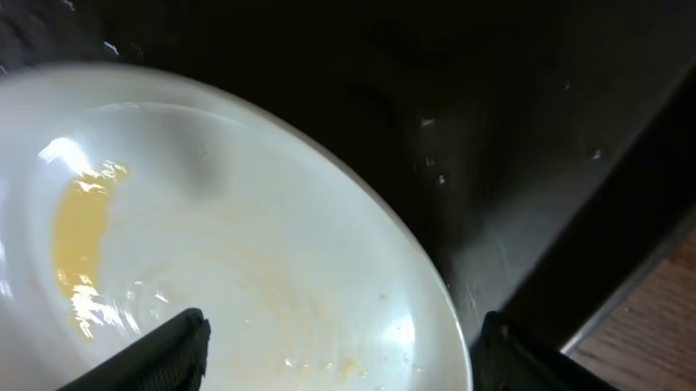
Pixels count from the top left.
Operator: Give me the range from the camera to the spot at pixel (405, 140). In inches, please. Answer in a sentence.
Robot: Relative to the camera, the spot at pixel (405, 140) sits at a depth of 4.1 inches.
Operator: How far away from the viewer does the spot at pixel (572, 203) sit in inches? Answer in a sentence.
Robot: Measured from the camera, the spot at pixel (572, 203) is 4.0 inches away.
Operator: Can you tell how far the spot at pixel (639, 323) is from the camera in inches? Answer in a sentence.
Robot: Measured from the camera, the spot at pixel (639, 323) is 4.5 inches away.
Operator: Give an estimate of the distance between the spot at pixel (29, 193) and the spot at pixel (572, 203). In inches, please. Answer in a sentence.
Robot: distance from the spot at pixel (29, 193) to the spot at pixel (572, 203) is roughly 6.8 inches
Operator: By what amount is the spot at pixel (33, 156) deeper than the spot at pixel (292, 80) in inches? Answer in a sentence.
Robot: Relative to the spot at pixel (292, 80), the spot at pixel (33, 156) is further back by 1.0 inches.
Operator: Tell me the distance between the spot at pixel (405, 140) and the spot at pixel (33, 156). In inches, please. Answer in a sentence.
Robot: Taking depth into account, the spot at pixel (405, 140) and the spot at pixel (33, 156) are 4.8 inches apart.
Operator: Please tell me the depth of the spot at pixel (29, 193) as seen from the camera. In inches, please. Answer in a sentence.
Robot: The spot at pixel (29, 193) appears at a camera distance of 5.2 inches.
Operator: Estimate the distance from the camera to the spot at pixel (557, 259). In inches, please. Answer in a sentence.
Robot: The distance between the camera and the spot at pixel (557, 259) comes out to 4.3 inches.
